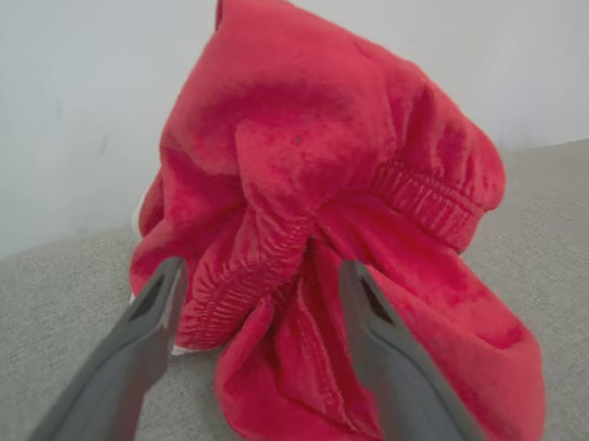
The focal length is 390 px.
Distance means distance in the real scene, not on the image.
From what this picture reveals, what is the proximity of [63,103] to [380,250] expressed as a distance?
0.294 meters

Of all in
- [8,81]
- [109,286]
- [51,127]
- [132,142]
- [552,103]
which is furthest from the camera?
[552,103]

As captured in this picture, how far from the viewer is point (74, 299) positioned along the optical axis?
0.184 m

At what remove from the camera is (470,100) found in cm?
57.5

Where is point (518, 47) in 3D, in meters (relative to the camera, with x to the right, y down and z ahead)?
(0.314, -0.243, 0.571)

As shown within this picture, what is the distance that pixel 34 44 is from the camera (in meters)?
0.271

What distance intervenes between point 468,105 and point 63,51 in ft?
1.699

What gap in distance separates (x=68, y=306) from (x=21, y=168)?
19.2 centimetres

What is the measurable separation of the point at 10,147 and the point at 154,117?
0.118 metres

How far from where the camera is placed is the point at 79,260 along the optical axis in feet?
0.696

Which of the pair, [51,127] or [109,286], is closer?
[109,286]

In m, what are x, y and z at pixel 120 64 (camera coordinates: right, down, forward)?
(-0.141, -0.126, 0.309)

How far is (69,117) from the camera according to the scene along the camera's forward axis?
30.8 centimetres

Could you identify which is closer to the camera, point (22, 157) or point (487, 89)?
point (22, 157)

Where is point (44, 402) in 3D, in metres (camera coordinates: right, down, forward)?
(-0.099, 0.072, 0.140)

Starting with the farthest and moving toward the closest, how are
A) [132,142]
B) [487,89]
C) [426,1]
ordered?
1. [487,89]
2. [426,1]
3. [132,142]

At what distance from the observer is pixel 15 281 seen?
0.201m

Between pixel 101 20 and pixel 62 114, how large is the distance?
7.9 cm

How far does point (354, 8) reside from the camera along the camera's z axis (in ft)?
1.312

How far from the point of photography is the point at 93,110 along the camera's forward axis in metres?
0.316

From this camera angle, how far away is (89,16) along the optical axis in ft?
0.926

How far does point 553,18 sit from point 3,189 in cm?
71.8

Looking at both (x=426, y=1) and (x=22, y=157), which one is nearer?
(x=22, y=157)
